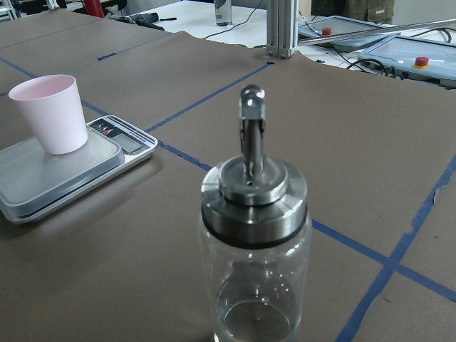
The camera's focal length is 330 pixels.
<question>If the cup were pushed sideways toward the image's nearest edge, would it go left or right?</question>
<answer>left</answer>
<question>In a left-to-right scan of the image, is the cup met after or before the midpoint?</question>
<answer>before</answer>
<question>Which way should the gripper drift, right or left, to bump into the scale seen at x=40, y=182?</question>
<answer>left</answer>
